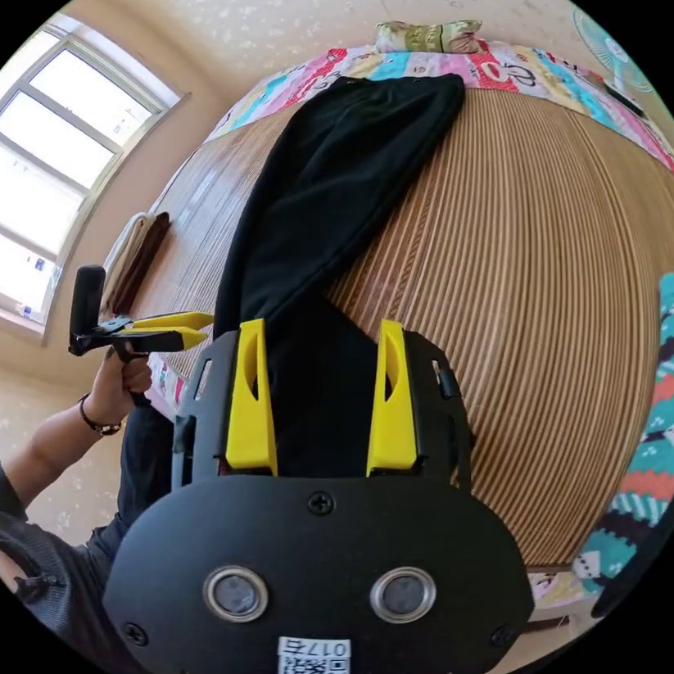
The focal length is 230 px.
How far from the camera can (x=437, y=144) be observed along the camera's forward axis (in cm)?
32.7

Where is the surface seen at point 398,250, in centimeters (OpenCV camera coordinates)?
(8.8, -12.2, 30.6)

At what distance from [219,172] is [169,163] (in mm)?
1301

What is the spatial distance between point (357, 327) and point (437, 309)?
0.339ft

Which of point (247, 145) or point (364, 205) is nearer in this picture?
point (364, 205)

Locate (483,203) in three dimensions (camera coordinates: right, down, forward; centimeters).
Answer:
(22.6, -19.7, 27.4)

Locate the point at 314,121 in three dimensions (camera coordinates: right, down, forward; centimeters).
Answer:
(-5.1, -61.3, 48.1)

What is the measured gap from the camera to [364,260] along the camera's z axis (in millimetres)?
322

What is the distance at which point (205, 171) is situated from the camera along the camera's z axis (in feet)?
2.388

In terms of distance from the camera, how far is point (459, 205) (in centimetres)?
28.8

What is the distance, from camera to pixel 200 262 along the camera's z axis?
1.677 ft

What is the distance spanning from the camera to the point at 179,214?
698 mm

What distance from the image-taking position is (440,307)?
266 mm

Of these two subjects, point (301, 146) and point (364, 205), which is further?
point (301, 146)

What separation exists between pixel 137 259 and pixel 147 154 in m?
1.340

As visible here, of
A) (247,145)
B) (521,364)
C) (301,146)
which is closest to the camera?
(521,364)

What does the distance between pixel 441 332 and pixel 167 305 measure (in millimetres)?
662

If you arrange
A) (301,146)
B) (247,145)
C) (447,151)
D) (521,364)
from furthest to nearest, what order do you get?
1. (247,145)
2. (301,146)
3. (447,151)
4. (521,364)

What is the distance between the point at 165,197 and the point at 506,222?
1.450 m

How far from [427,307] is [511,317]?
0.350 ft

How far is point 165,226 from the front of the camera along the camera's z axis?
2.337ft

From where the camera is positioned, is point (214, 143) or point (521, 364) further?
point (214, 143)

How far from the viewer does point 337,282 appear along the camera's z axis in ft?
1.073
